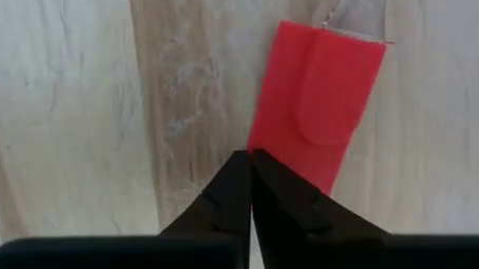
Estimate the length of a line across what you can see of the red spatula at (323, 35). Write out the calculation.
Real span: about 2.9 cm
Opposite edges: (287, 22), (383, 58)
Apparent span = sqrt((383 - 287)^2 + (58 - 22)^2) = 103 px
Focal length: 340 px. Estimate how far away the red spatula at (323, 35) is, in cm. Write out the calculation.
Depth = focal length * real span / apparent span = 340 * 2.9 / 103 = 9.6 cm
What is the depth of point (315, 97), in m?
0.10
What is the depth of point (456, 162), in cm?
12.5
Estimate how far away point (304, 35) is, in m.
0.10
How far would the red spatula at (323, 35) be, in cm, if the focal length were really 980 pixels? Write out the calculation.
Depth = focal length * real span / apparent span = 980 * 2.9 / 103 = 27.6 cm
